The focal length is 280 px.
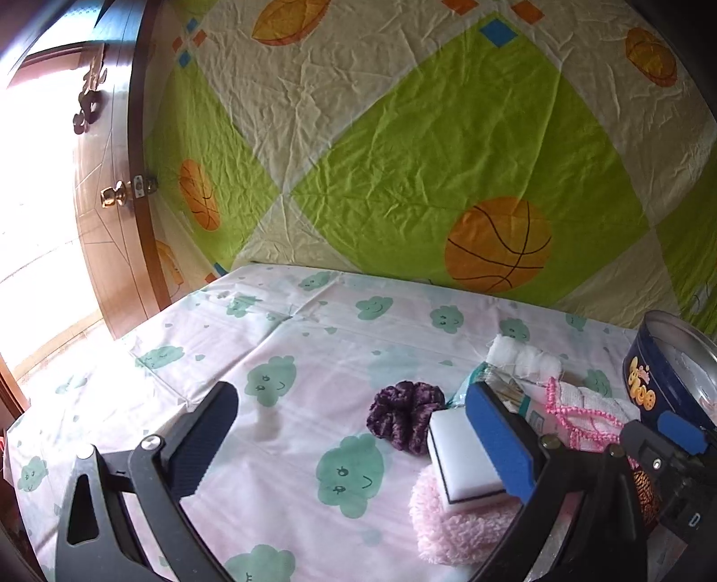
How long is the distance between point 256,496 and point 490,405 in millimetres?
155

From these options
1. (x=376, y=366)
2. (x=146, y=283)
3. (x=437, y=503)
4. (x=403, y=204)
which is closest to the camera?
(x=437, y=503)

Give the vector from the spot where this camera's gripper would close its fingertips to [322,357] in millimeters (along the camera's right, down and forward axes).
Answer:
(-28, 18, 144)

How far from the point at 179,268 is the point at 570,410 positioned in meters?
0.840

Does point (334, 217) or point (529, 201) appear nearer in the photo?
point (529, 201)

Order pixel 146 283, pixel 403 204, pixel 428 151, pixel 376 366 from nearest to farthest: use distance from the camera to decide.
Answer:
pixel 376 366, pixel 428 151, pixel 403 204, pixel 146 283

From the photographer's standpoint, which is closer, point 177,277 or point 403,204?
point 403,204

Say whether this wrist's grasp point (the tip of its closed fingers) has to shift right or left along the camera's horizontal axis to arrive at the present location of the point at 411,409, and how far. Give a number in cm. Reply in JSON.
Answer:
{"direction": "right", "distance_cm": 4.3}

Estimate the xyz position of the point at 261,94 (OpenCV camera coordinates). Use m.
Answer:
(-0.140, -0.332, 0.318)

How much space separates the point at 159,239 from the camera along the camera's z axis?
1.988 feet

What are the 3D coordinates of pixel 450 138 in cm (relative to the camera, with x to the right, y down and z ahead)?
(11.9, -20.1, 26.7)

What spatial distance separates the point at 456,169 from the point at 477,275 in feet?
0.503

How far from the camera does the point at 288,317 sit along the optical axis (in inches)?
13.44

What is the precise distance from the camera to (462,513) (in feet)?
0.336

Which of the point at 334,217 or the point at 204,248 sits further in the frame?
the point at 204,248

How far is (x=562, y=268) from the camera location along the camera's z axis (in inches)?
11.73

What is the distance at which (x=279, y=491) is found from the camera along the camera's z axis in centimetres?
14.7

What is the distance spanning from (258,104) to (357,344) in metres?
0.393

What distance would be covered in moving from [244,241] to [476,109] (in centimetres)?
46.1

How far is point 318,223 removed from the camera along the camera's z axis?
0.404m

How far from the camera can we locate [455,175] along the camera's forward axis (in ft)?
0.947

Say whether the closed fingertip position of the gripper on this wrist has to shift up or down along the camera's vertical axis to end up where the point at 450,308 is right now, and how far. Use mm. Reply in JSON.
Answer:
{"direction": "up", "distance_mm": 31}

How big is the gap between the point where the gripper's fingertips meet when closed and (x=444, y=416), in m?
0.062

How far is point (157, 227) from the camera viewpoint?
1.947 feet

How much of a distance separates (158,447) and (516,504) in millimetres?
165

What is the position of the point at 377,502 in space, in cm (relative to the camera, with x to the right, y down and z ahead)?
(1.7, 12.5, 14.1)

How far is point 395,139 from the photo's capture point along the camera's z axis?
0.293 metres
